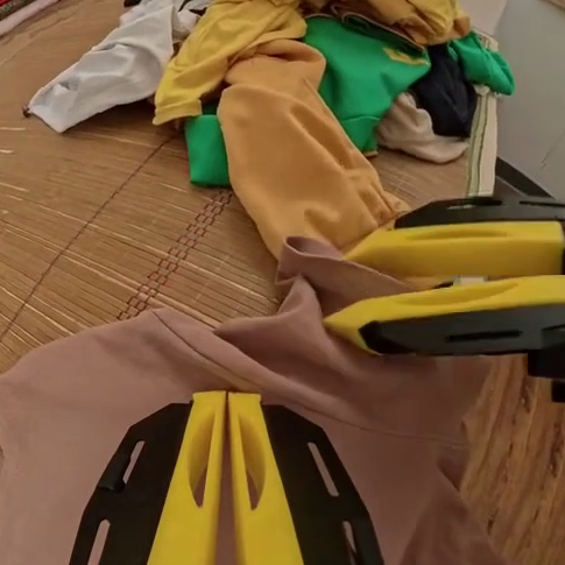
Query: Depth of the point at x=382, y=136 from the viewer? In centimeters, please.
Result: 31 cm
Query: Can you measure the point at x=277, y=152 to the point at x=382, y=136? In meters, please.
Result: 0.15 m
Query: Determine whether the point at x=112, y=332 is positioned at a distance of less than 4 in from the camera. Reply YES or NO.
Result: NO
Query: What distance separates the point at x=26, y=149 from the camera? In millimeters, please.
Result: 313 mm
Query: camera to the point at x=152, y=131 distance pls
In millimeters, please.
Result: 312 mm
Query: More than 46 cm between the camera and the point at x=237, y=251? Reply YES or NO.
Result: NO
